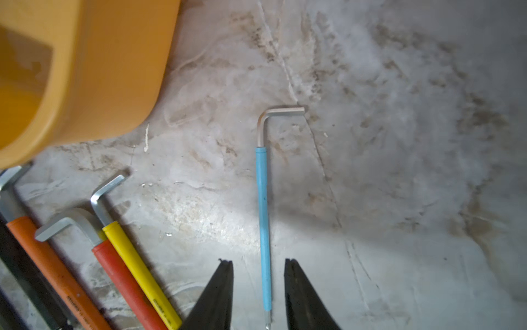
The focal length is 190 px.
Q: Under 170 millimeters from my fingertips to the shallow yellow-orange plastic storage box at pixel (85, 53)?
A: yes
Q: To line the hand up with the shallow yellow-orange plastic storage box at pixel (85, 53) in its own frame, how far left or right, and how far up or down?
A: left: 57 millimeters, then up: 91 millimeters
